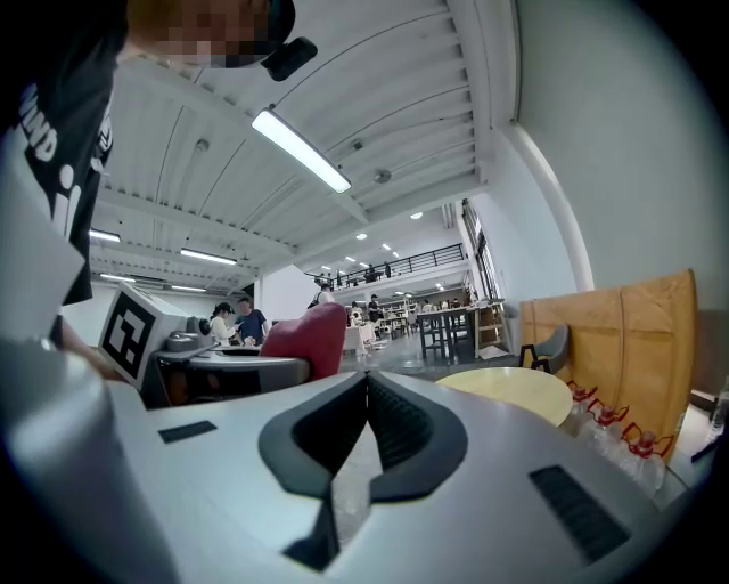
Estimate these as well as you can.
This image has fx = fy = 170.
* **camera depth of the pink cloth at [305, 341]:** 0.16 m
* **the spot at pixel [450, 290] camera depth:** 5.35 m
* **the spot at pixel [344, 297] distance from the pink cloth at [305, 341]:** 5.47 m
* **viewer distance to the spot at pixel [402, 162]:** 1.90 m
